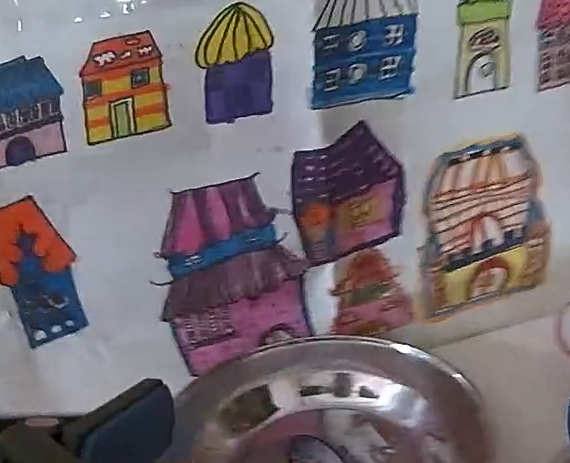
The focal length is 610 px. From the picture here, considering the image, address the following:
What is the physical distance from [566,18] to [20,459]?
331 mm

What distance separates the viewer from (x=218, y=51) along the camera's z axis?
0.911 feet

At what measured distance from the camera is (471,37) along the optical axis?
298 mm

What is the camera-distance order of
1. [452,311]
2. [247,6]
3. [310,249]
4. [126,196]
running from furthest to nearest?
1. [452,311]
2. [310,249]
3. [126,196]
4. [247,6]

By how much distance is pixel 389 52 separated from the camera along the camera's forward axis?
29.4 cm

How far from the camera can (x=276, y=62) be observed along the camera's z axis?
0.28 meters

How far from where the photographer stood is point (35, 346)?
31.6 cm

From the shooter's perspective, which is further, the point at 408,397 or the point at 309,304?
the point at 309,304

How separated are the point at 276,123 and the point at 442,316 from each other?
150 millimetres

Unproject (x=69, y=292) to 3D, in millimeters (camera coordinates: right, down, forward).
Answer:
(-113, 31, 309)

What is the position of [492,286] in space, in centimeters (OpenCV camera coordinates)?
(12.1, 3.2, 34.6)

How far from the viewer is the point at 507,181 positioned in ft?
1.09

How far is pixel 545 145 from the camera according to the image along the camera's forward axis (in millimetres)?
330

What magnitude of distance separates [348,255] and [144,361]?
0.13 m

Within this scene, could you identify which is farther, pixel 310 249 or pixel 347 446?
pixel 310 249

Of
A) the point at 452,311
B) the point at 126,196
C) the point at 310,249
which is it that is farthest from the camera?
the point at 452,311

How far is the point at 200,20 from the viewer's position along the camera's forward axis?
0.888 ft

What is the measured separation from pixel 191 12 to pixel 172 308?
150mm

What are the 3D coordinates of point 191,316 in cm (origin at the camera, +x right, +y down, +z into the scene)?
(-5.1, 4.5, 32.6)

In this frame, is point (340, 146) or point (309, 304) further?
point (309, 304)

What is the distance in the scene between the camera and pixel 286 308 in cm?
33.5

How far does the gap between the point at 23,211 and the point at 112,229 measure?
0.154ft

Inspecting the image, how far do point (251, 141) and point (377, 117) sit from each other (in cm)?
6.5
